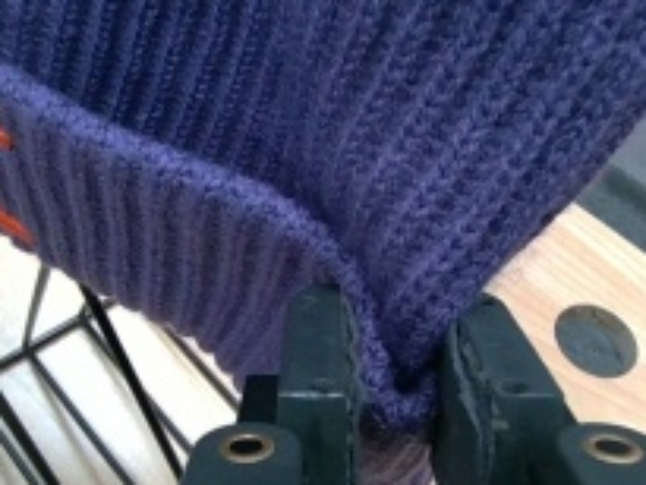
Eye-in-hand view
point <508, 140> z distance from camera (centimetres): 7.4
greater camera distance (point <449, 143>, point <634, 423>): point <634, 423>
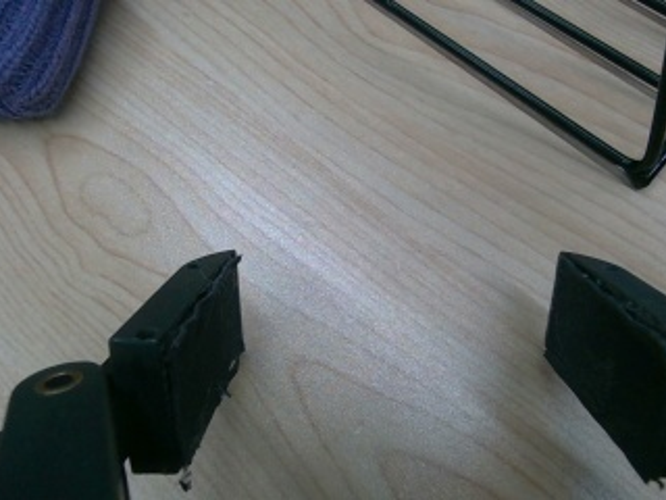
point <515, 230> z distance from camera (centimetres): 11.9
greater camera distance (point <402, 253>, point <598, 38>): point <598, 38>
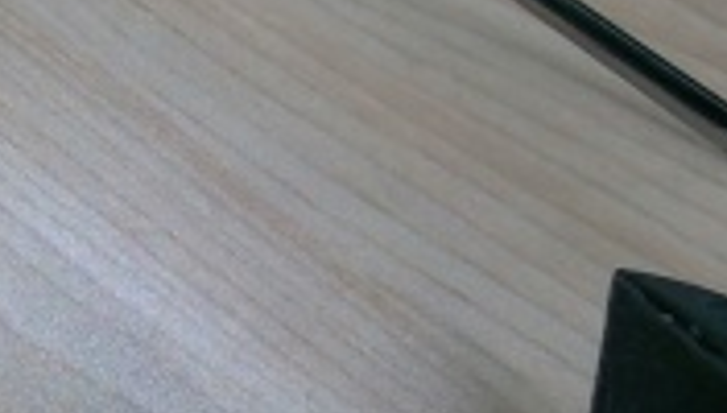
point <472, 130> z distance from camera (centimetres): 14.1
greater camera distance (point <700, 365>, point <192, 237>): point <192, 237>
